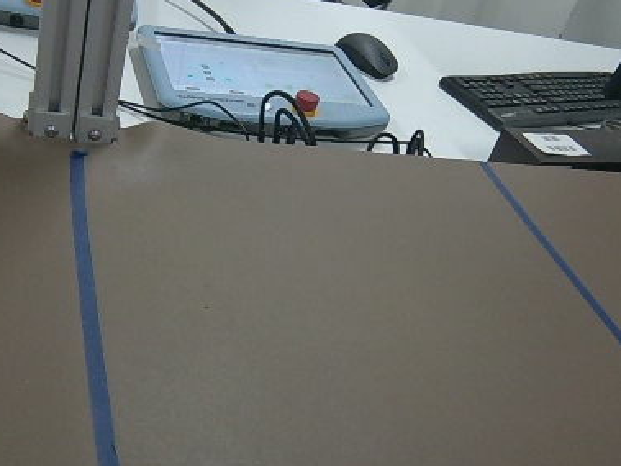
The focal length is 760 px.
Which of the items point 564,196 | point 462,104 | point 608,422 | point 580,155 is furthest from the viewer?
point 462,104

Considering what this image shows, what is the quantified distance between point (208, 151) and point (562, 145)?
19.73 inches

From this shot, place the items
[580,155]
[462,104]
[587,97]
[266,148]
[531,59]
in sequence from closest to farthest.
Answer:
[266,148], [580,155], [462,104], [587,97], [531,59]

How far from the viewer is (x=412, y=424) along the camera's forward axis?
45.9cm

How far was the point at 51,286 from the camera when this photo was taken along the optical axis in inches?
18.42

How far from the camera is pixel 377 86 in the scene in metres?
1.117

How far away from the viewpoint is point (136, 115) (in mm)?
867

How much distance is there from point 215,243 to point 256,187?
0.089m

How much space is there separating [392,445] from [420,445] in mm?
18

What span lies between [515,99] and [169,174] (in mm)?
740

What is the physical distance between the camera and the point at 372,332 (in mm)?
516

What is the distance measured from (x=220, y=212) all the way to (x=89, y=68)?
0.144m

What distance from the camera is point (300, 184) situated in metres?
0.640

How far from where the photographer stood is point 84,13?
53.3 centimetres

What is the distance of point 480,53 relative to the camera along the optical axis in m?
1.355

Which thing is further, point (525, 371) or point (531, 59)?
point (531, 59)

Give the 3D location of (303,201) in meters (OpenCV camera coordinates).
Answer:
(-0.005, -0.026, 0.621)

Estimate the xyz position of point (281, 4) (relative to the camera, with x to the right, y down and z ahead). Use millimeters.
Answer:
(-50, -389, 1288)

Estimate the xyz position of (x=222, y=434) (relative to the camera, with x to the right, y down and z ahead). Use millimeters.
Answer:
(-48, 109, 415)

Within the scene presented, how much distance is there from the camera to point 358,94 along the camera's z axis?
1011 mm

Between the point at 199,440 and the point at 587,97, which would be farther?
the point at 587,97

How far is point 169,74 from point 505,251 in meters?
0.473

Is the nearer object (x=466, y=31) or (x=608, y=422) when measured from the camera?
(x=608, y=422)
